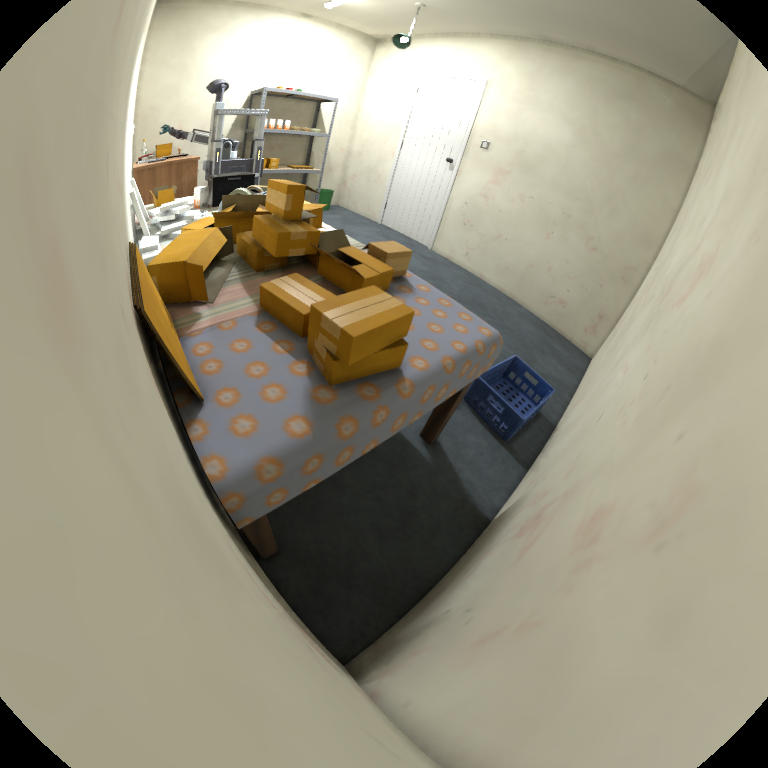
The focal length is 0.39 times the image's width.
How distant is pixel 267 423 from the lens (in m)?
0.44

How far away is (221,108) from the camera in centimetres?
131.4

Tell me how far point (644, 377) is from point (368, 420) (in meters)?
0.64

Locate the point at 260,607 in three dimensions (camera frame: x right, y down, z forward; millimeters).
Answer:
(-89, 162, 161)

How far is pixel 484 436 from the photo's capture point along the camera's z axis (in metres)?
1.28

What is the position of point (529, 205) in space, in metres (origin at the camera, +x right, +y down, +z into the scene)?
(1.276, -1.566, 2.079)

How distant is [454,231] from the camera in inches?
107.67

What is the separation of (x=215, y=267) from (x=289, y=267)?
8.92 inches

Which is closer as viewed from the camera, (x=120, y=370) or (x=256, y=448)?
(x=120, y=370)

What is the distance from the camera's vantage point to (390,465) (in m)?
1.07

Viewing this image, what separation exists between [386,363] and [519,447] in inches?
39.42

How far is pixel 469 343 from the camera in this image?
74.4 centimetres

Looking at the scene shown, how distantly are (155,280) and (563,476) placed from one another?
3.594 feet

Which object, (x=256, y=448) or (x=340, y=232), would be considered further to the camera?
(x=340, y=232)

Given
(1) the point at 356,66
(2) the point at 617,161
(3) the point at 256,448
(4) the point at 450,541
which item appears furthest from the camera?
(1) the point at 356,66

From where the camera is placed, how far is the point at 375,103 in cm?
255.9

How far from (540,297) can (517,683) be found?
2787mm

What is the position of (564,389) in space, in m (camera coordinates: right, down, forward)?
(1.192, 0.036, 1.725)

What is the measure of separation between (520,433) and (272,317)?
4.024 feet

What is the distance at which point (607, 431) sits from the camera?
0.54 meters

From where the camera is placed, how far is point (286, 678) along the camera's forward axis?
0.231 ft

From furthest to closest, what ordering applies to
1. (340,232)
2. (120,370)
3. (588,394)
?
1. (588,394)
2. (340,232)
3. (120,370)

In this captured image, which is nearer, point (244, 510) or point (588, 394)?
point (244, 510)
